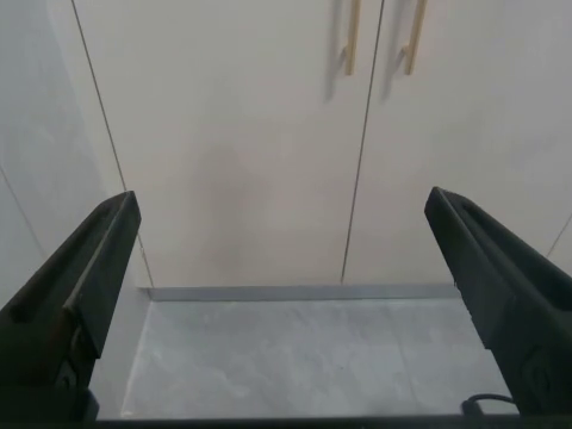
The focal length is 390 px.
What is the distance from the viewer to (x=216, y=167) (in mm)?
630

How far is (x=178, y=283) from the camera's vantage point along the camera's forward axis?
2.634 ft

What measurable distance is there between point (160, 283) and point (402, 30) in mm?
633

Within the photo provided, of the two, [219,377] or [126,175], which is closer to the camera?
[126,175]

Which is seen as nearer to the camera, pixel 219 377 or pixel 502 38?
pixel 502 38

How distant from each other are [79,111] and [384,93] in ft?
1.47

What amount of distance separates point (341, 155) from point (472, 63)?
0.22 m

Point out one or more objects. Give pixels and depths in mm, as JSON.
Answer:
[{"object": "grey tiled floor", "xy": [280, 356], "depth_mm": 830}]

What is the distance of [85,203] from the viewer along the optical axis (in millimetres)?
582

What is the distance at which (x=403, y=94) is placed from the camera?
22.75 inches

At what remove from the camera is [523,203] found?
0.73 meters

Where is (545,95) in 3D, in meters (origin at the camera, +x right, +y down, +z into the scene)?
(0.380, -0.174, 0.599)

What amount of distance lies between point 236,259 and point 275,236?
0.10m

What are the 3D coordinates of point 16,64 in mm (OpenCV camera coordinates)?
(-320, -178, 435)

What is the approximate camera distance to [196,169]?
628 millimetres

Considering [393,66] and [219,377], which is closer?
[393,66]

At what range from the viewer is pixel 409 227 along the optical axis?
2.451ft

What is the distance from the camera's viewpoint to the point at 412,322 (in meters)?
0.92
